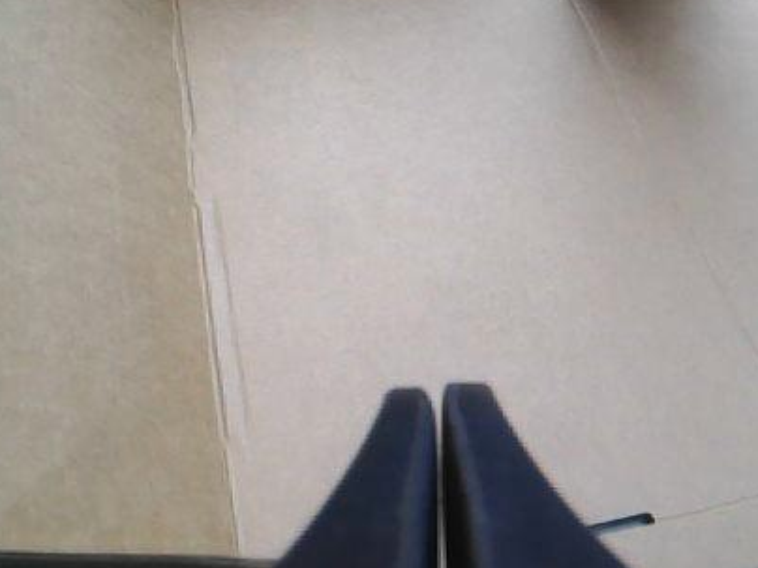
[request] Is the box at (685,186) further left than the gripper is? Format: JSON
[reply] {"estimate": false}
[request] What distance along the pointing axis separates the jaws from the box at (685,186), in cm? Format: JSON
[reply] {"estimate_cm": 24.9}
